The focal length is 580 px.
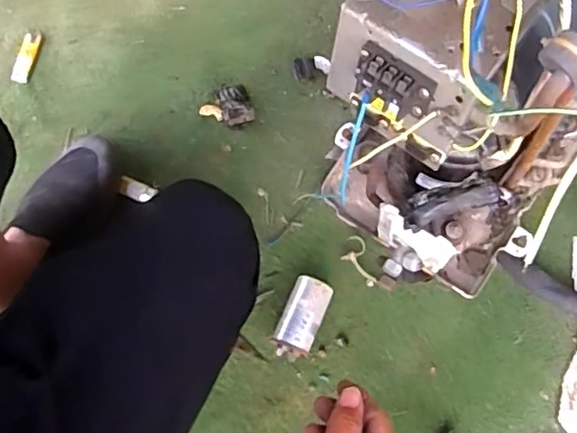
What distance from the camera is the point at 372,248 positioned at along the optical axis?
2.662 ft

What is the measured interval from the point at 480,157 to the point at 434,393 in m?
0.37

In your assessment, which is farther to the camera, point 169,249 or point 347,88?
point 169,249

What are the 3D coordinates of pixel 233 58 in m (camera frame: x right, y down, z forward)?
(-0.085, -0.244, 0.894)

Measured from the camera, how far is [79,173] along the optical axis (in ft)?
2.60

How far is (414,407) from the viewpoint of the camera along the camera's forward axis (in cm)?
74.6

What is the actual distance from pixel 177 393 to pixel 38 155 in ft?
1.63

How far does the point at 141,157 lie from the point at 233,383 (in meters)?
0.33

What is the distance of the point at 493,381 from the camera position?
0.77 metres

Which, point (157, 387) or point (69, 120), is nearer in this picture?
point (157, 387)

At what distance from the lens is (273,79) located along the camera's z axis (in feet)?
2.88

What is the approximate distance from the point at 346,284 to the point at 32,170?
1.558 feet

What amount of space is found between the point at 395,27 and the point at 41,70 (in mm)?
685

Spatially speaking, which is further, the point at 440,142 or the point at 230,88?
the point at 230,88

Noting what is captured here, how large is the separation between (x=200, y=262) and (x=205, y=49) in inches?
17.68

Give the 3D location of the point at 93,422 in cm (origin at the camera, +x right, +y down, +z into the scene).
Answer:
(-15.1, 15.9, 49.4)

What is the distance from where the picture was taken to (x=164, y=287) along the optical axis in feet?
1.82

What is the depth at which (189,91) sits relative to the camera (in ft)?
2.88

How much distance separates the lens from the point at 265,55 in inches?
34.94

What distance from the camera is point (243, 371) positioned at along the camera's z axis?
78.0 centimetres

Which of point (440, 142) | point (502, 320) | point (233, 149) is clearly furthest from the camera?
point (233, 149)

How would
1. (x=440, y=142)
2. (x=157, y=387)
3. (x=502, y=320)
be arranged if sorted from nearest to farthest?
(x=440, y=142) → (x=157, y=387) → (x=502, y=320)

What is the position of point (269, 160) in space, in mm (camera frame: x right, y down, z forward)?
(-27, -83, 855)
